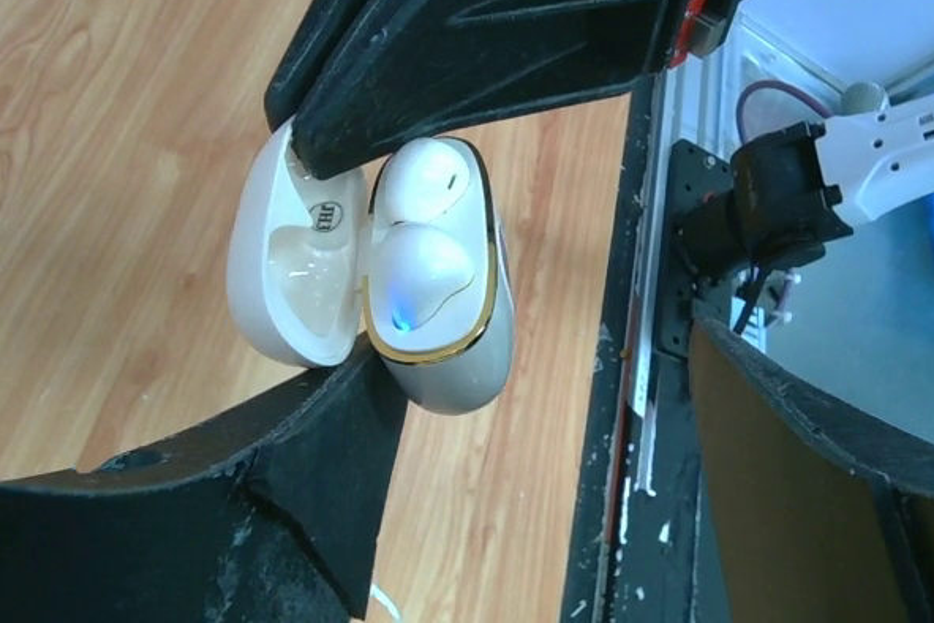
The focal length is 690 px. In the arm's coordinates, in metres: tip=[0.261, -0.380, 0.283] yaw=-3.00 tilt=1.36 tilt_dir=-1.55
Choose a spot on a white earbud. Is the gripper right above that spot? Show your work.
White earbud: at (424, 176)
Where the gripper would land: (307, 469)
Gap right in the image: about -0.037 m, ignoring height (the point only appears right of the landing spot because of the viewpoint)
Gap up in the image: about 0.016 m
Image right, in the arm's axes = (cos(yaw), sin(yaw)) = (cos(-3.00), sin(-3.00)) = (-0.990, -0.141)
Image up, in the arm's axes = (-sin(yaw), cos(yaw)) = (0.141, -0.990)
Move = gap right * image right + gap up * image up = -0.037 * (-0.990, -0.141) + 0.016 * (0.141, -0.990) = (0.039, -0.011) m
Target = tip + move = (0.261, -0.380) + (0.039, -0.011) = (0.300, -0.391) m
Length of the move = sqrt(0.039^2 + (-0.011)^2) = 0.041 m
Lined up (within 0.02 m)? 0.041 >= 0.02, so no
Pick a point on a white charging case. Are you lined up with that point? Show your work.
White charging case: at (308, 228)
Where the gripper would land: (307, 469)
Gap right in the image: about -0.055 m
Gap up in the image: about 0.004 m
Image right, in the arm's axes = (cos(yaw), sin(yaw)) = (cos(-3.00), sin(-3.00)) = (-0.990, -0.141)
Image up, in the arm's axes = (-sin(yaw), cos(yaw)) = (0.141, -0.990)
Move = gap right * image right + gap up * image up = -0.055 * (-0.990, -0.141) + 0.004 * (0.141, -0.990) = (0.055, 0.004) m
Target = tip + move = (0.261, -0.380) + (0.055, 0.004) = (0.316, -0.376) m
Length of the move = sqrt(0.055^2 + 0.004^2) = 0.055 m
Lined up (within 0.02 m)? 0.055 >= 0.02, so no
